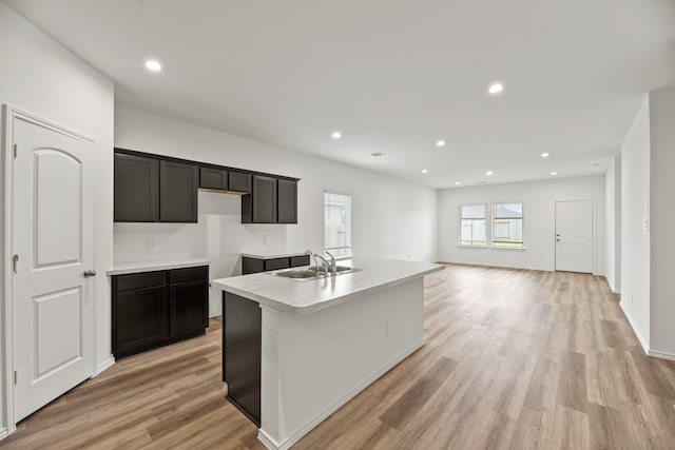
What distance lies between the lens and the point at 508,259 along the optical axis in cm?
925

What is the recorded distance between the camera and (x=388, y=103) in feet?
11.0

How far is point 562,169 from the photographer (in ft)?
23.3

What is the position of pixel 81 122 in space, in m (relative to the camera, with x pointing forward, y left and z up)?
(2.55, 2.21, 0.88)

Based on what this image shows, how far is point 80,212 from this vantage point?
2508 millimetres

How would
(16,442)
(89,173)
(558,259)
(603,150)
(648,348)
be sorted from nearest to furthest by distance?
(16,442)
(89,173)
(648,348)
(603,150)
(558,259)

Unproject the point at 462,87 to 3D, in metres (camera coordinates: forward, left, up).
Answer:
(2.96, -1.25, 1.37)

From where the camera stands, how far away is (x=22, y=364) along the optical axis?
2.02m

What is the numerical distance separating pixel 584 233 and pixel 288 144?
27.5ft

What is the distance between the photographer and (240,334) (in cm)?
216

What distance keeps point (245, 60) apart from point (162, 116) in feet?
6.08

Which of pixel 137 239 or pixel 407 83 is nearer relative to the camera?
pixel 407 83

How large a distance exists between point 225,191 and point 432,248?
26.5ft

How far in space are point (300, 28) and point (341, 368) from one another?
8.21ft

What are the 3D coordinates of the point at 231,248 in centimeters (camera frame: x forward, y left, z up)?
(444, 159, -35)

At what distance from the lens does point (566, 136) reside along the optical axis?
4547mm

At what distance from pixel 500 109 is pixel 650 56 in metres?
1.24

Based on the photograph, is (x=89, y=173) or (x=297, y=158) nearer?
(x=89, y=173)

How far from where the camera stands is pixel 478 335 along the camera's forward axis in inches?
141

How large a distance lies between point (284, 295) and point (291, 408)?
2.32ft

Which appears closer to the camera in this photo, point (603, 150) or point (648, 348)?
point (648, 348)

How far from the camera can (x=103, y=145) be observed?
9.17ft

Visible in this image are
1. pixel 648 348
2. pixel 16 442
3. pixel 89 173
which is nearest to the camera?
pixel 16 442
